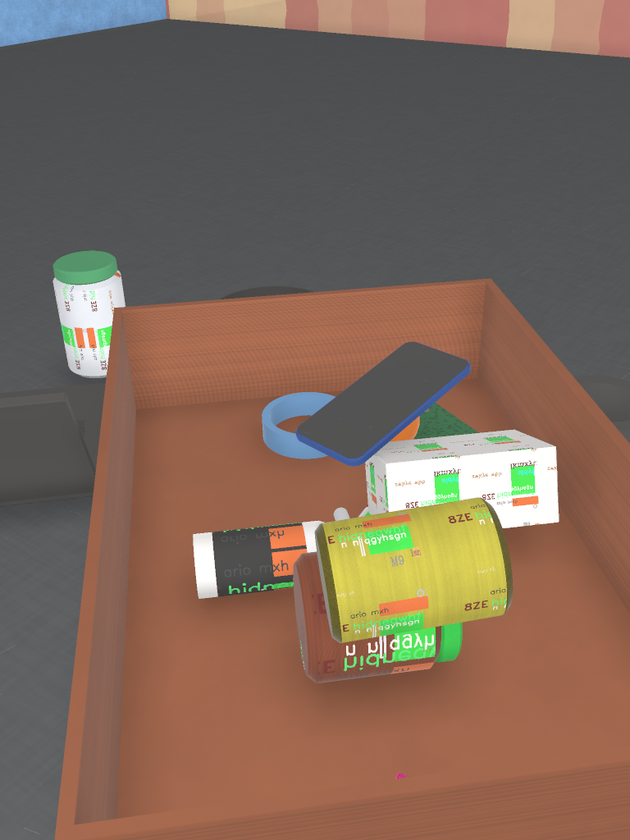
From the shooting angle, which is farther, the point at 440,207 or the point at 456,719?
the point at 440,207

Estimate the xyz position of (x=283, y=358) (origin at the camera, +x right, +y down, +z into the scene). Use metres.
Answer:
(-0.034, -0.067, 0.957)

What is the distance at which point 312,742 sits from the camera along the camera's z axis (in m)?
0.58

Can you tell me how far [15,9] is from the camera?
3236 millimetres

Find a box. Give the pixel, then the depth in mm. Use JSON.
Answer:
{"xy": [468, 472], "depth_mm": 702}

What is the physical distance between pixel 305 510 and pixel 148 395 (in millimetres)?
255

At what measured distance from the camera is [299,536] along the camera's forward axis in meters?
0.69

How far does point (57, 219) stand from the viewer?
1.53 m

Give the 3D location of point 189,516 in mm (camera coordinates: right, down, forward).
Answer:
(-113, 87, 797)

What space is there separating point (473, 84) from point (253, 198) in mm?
1149

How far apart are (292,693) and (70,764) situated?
213 mm

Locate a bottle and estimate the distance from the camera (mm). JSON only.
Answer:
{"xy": [250, 558], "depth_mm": 680}

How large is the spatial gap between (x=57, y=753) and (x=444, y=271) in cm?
90.2

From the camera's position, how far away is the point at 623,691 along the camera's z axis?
616 mm

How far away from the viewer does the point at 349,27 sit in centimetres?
331.1

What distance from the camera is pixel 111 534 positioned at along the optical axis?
0.64m

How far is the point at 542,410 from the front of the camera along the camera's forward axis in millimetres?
819

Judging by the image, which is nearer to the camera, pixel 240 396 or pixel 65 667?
pixel 65 667

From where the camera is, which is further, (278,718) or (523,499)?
(523,499)
